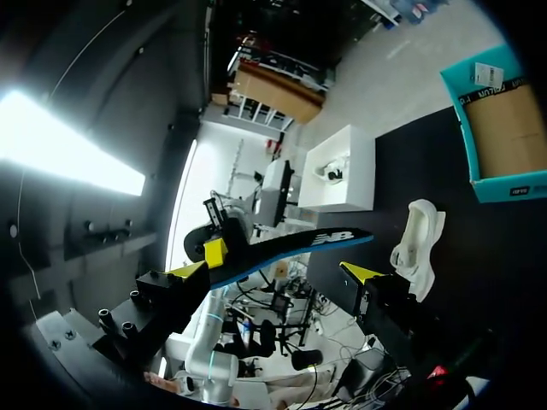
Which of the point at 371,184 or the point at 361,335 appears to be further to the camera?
the point at 361,335

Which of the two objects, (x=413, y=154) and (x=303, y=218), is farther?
(x=303, y=218)

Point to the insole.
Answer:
(299, 248)

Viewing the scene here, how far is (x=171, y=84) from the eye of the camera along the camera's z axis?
10.244 ft

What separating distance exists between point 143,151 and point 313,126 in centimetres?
371.7

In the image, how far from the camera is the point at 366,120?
1789 millimetres

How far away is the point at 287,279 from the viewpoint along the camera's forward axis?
2.524m

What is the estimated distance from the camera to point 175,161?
437.9cm

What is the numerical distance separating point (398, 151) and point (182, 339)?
6470 mm

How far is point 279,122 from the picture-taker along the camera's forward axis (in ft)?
16.392

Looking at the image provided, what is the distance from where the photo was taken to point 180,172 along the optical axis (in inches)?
174.00

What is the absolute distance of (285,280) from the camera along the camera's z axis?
2.505 m

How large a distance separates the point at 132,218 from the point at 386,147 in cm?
460.7

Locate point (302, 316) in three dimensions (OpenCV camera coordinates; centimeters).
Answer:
(34.7, 143.4, 191.2)

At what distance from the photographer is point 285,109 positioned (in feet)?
11.435

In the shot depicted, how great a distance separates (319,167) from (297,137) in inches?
135.45

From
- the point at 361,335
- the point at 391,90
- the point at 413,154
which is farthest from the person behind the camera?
the point at 391,90

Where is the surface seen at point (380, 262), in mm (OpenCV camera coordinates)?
(347, 201, 498)
